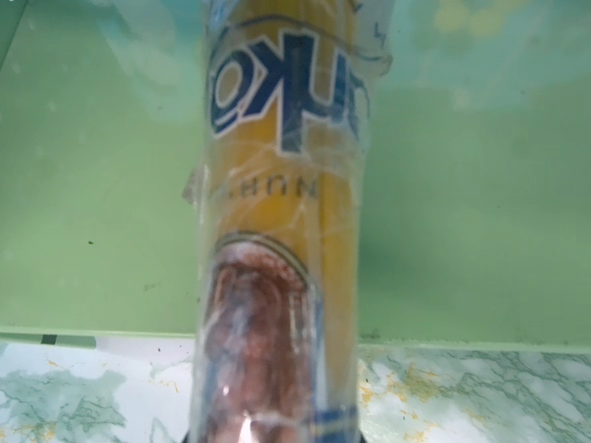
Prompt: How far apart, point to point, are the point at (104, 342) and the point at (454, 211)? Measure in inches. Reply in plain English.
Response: The direct distance between the point at (104, 342) and the point at (454, 211) works out to 9.2 inches.

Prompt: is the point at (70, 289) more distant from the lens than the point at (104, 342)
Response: no

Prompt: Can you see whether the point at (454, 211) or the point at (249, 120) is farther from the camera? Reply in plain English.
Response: From the camera's viewpoint, the farther of the point at (454, 211) and the point at (249, 120) is the point at (454, 211).

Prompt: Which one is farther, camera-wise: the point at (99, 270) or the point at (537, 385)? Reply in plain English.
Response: Ranking the point at (99, 270) and the point at (537, 385) by depth, the farther comes out as the point at (537, 385).

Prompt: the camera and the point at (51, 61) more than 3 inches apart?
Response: yes

